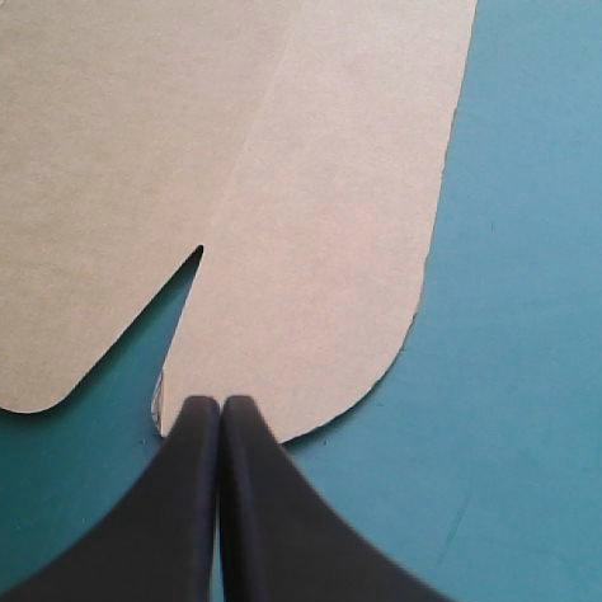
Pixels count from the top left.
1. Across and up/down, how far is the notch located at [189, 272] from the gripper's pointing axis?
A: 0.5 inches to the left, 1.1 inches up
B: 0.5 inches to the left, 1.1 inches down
B
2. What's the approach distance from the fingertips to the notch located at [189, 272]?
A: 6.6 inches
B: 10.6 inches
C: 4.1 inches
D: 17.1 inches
A
